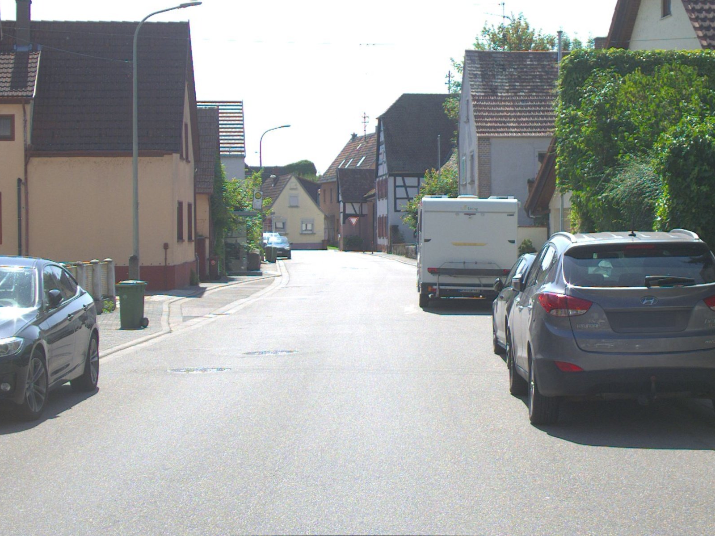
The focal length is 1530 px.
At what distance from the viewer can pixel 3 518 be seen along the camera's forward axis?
8907mm

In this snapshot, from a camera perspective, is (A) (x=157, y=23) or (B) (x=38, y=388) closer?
(B) (x=38, y=388)

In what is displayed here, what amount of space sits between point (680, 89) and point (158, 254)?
26.2 meters

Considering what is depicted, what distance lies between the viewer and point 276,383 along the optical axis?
1750cm

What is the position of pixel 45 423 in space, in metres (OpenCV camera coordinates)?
(-2.86, 1.41, 14.03)

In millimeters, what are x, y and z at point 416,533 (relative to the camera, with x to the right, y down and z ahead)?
(319, 1421, 8266)

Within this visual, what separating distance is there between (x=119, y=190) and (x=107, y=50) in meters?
5.36

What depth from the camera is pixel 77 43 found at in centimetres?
5153

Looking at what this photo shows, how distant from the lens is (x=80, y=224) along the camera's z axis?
161ft

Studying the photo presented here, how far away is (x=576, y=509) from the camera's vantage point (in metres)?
9.07

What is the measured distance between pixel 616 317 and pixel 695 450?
1307mm

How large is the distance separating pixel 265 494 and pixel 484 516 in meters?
1.52

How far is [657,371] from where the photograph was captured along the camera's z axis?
481 inches

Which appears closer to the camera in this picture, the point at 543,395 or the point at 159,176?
the point at 543,395

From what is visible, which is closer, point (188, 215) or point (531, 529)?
point (531, 529)

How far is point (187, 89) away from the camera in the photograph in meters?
50.8

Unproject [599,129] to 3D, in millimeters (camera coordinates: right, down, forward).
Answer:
(4029, -2288, 25479)

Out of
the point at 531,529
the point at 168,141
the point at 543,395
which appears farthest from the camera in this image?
the point at 168,141

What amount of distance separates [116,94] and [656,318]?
4008 cm

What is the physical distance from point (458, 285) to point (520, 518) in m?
27.1

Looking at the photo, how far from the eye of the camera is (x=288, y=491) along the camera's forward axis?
31.4 feet

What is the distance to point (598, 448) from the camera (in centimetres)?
1172

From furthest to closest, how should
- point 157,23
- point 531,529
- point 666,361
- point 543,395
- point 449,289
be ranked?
point 157,23
point 449,289
point 543,395
point 666,361
point 531,529
